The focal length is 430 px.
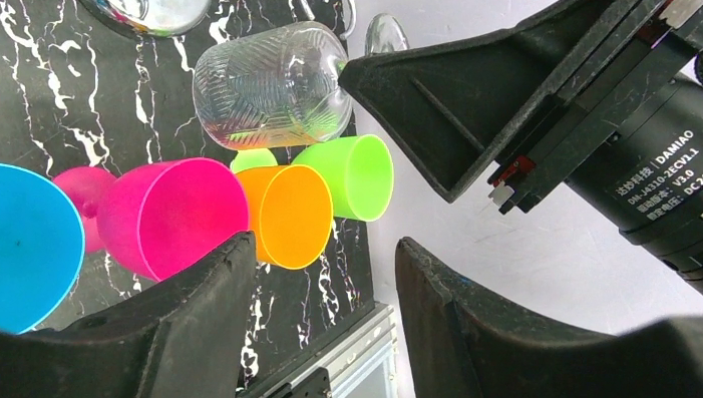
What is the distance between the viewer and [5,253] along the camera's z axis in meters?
0.243

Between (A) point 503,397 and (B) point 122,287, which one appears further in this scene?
(B) point 122,287

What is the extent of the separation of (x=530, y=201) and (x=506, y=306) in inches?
3.57

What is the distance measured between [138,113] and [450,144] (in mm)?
333

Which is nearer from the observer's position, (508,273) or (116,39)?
(116,39)

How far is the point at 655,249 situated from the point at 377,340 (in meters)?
0.639

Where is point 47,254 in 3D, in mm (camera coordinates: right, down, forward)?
(-165, 30, 226)

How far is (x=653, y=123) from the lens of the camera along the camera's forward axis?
0.150 meters

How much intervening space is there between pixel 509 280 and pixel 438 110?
0.511 metres

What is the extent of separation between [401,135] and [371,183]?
24.2 centimetres

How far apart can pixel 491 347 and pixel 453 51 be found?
0.128 meters

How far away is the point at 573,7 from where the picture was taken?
14.0cm

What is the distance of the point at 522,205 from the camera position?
0.567 feet

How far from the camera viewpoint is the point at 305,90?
0.225 m

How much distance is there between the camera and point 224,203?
0.997 feet

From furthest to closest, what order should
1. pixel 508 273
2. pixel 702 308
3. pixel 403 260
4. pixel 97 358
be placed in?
1. pixel 508 273
2. pixel 702 308
3. pixel 403 260
4. pixel 97 358

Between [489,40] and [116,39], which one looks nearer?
[489,40]

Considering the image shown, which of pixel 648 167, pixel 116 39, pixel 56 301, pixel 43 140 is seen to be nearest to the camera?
pixel 648 167

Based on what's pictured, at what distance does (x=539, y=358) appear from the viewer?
5.0 cm

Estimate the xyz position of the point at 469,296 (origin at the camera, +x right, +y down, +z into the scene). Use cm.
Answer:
(2.5, 2.0, 9.3)

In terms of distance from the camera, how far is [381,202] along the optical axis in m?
0.437

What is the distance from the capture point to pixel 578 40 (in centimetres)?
14.4

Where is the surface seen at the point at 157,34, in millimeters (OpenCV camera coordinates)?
(-183, -156, 398)
